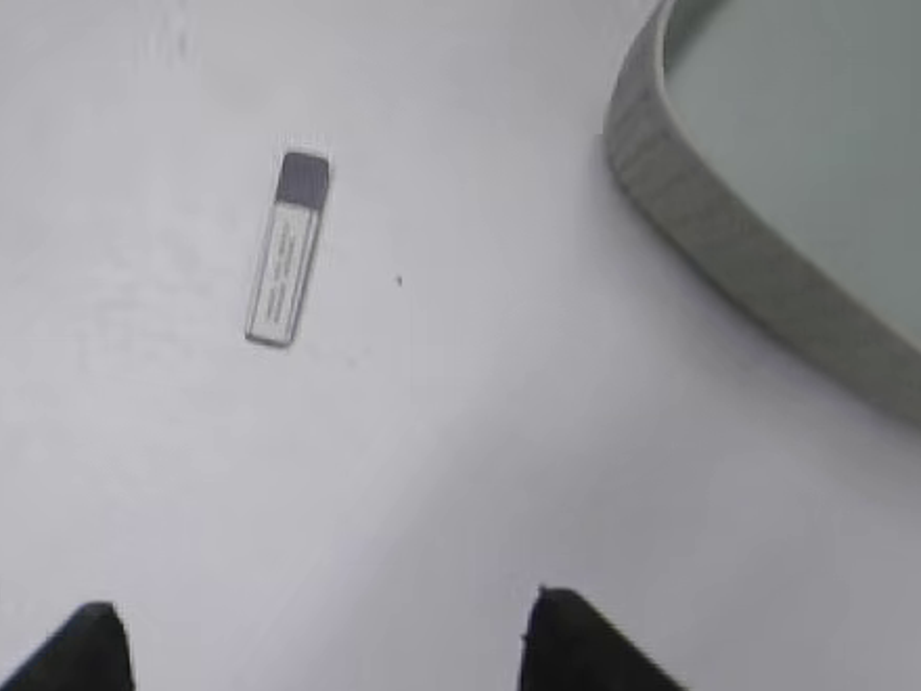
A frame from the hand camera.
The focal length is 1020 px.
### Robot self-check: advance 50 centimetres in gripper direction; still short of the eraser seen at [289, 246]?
no

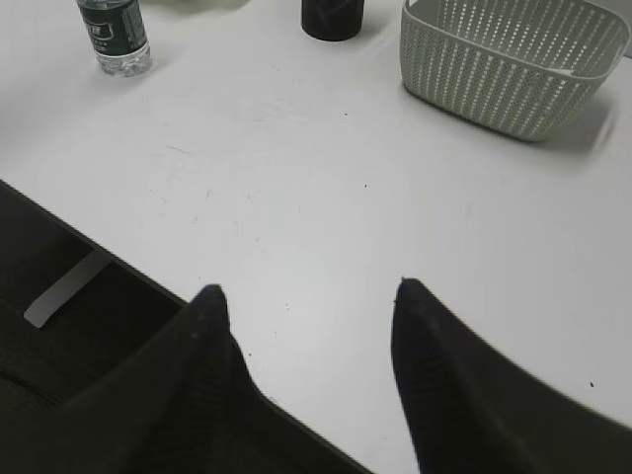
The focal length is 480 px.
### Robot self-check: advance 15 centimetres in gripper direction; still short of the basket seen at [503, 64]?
yes

